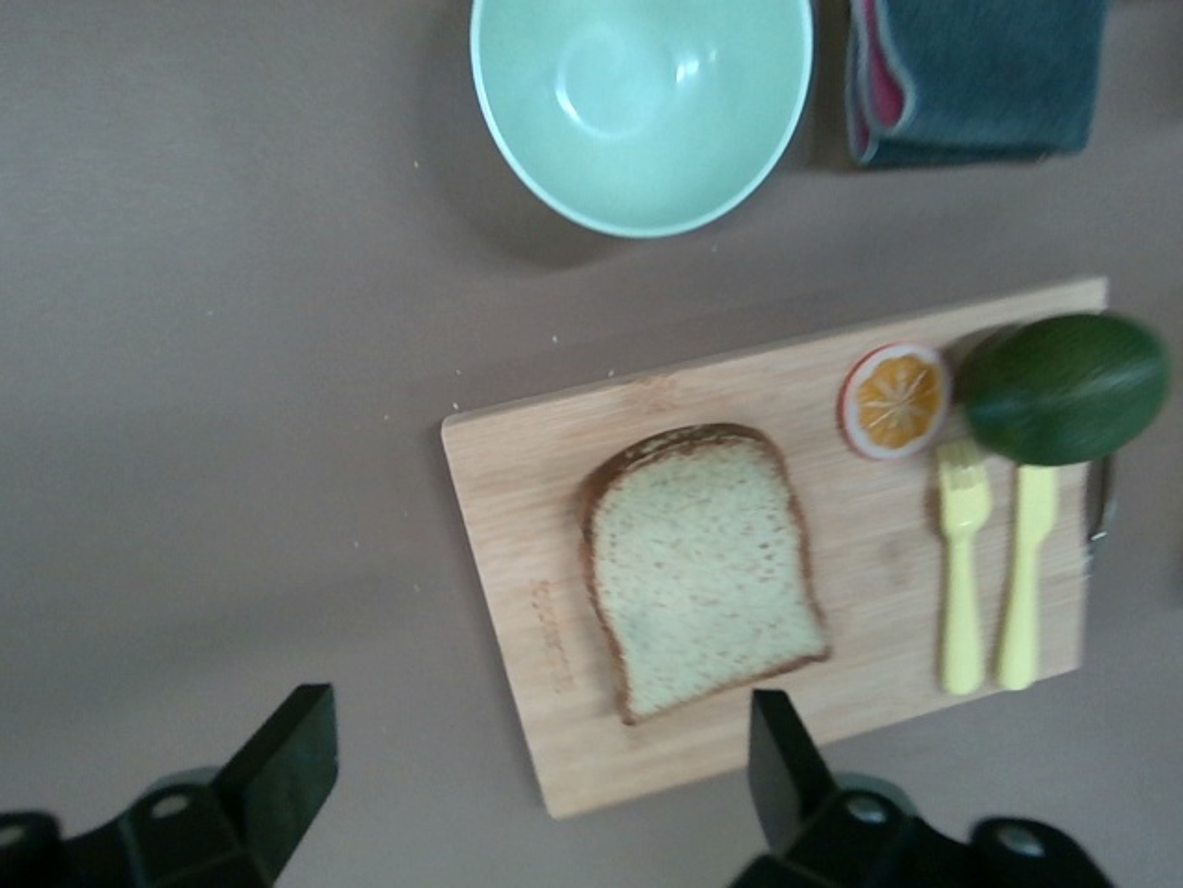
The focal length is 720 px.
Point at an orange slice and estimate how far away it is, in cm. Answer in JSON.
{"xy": [897, 393], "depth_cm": 34.2}
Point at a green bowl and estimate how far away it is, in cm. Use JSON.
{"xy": [642, 115], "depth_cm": 29.1}
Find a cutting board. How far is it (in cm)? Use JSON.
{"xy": [520, 457], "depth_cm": 32.7}
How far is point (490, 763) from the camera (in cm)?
39.5
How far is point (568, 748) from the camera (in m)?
0.385
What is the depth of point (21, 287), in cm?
28.4
